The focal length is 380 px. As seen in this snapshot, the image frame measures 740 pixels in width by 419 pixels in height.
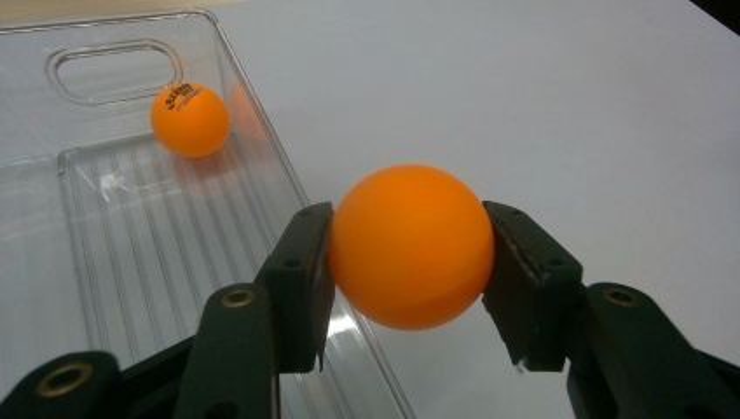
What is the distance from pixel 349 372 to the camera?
178 mm

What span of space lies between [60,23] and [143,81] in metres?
0.081

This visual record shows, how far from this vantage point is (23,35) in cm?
15.7

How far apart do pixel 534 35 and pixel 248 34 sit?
26.5 centimetres

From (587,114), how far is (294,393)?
0.309 meters

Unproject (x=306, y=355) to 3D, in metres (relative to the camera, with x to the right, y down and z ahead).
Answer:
(-0.013, 0.028, 0.074)

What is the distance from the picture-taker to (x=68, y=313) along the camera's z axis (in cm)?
16.9

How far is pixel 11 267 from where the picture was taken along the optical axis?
0.574ft

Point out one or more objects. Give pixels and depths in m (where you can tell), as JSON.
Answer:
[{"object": "clear plastic bin", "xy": [112, 262]}, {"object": "orange ball", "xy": [409, 247], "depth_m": 0.068}]

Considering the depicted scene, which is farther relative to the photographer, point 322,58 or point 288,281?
point 322,58

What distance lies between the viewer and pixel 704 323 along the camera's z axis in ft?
0.757

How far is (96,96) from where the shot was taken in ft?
0.749

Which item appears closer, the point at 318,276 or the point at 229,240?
the point at 318,276

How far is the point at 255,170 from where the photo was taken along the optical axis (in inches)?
8.92

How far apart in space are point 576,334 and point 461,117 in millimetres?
238

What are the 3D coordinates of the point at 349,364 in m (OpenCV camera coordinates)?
(-0.010, 0.074, 0.180)

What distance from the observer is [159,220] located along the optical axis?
0.199 meters
